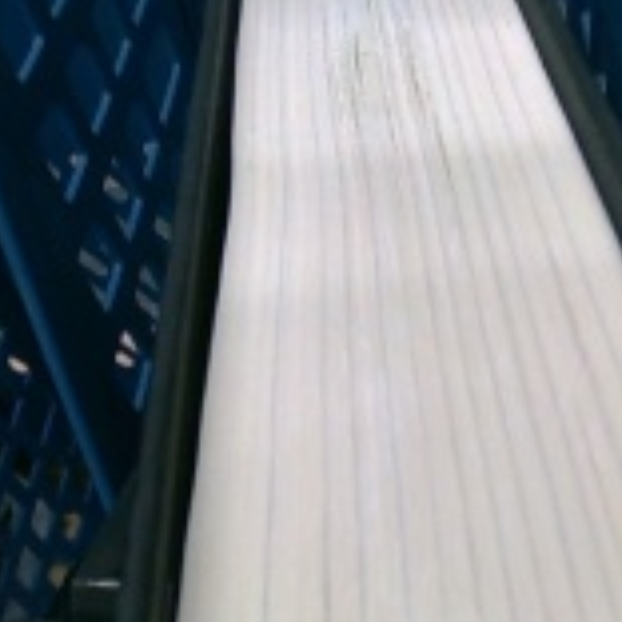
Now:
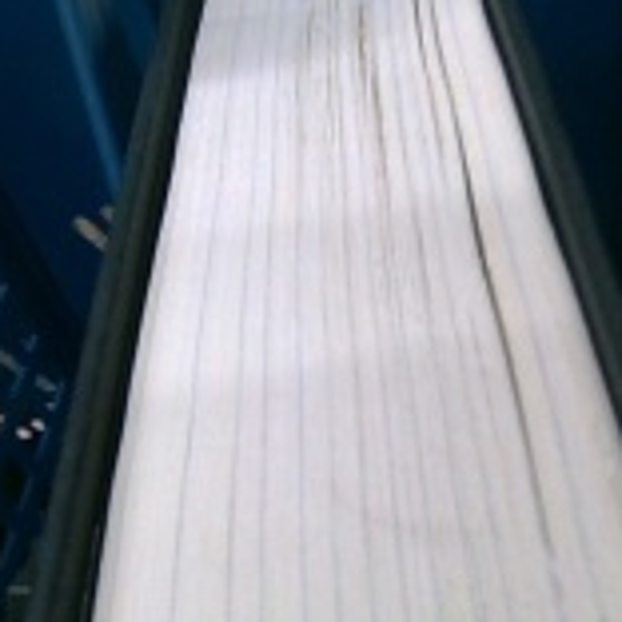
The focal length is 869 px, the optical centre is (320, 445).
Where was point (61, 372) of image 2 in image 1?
[2, 318]
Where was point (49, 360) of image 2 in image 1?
out of view
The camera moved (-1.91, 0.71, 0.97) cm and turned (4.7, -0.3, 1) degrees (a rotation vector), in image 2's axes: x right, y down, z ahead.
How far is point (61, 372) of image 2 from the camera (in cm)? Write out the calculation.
Same point in image 1: (2, 318)
Lens distortion: small
Without the rotation = (2, 318) rotated by (-4.7, 0.3, -1) degrees = (8, 396)
Parallax in x = 8 - 61 = -53 px
Pixels from centre = 8 - 320 = -312 px
Depth = (focal length × move right - pixels from centre × move ahead) / parallax = (869 × (-1.91) - (-312) × 0.97) / (-53) = (-1659.79 - (-302.64)) / (-53) = -1357.15 / (-53) = 25.6 cm
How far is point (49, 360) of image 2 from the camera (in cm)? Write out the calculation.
Same point in image 1: out of view, so can't triangulate
Depth by eye ≈ 24.7 cm
